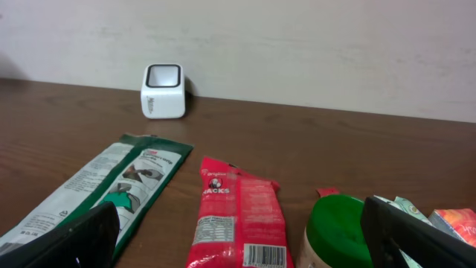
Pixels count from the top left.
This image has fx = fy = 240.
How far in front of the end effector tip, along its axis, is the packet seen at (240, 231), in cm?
10.9

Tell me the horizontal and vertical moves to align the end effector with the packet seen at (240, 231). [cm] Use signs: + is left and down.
(-0.4, 12.1)

